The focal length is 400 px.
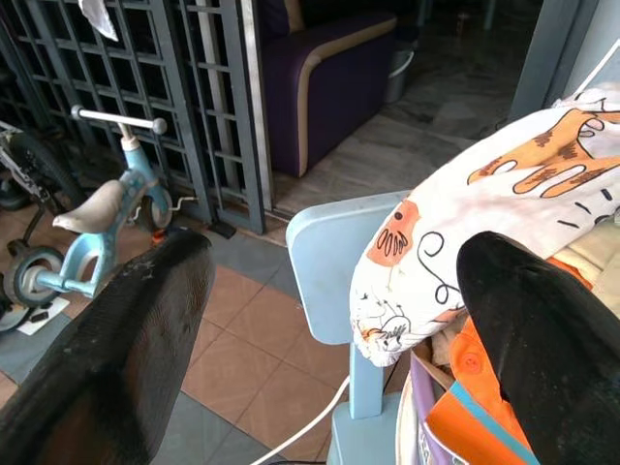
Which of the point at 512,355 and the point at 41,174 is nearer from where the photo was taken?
the point at 512,355

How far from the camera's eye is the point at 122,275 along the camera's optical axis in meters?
0.073

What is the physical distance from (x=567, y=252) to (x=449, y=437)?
130mm

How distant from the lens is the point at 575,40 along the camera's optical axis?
0.628m

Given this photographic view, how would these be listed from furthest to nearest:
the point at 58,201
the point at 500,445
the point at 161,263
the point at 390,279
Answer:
the point at 58,201
the point at 390,279
the point at 500,445
the point at 161,263

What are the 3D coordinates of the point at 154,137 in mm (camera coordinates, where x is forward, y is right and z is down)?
(1230, -501, -297)

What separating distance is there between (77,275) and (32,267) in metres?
0.114

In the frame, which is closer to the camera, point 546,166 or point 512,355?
point 512,355

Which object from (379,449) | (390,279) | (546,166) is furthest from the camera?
(379,449)

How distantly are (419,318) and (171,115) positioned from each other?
1.071 metres

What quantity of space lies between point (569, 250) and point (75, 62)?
1.438 meters

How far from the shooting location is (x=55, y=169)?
1.080 metres

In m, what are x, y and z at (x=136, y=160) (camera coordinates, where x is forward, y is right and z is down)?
(1.118, -0.508, -0.204)

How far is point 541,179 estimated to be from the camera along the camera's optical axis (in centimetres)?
26.0

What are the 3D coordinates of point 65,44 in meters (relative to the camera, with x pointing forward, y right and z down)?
(1.168, -0.744, -0.561)

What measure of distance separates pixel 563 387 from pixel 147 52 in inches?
48.49

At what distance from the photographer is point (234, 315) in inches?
41.70

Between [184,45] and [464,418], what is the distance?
1063 mm

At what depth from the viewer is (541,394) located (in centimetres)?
7.0

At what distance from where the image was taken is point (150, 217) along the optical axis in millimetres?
1220

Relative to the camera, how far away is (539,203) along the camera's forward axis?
24.9 cm

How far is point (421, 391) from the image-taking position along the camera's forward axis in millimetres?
299
